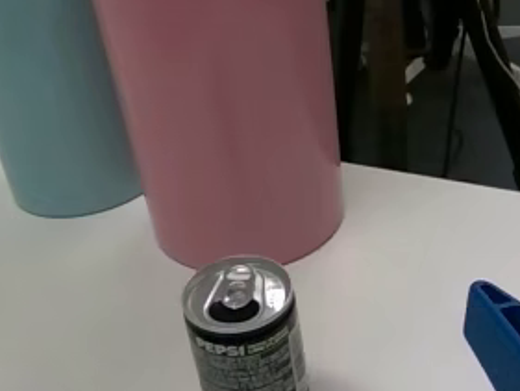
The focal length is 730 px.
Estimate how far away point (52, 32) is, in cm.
54.6
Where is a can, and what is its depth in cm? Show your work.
Pixel: (245, 336)
Edges: (201, 382), (304, 361)
Apparent size = √((304 - 201)² + (382 - 361)²) = 105 px
Physical size ≈ 4.9 cm
Distance = focal length × physical size / apparent size = 730 × 4.9 / 105 = 34.1 cm
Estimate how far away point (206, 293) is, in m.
0.338
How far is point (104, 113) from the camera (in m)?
0.585
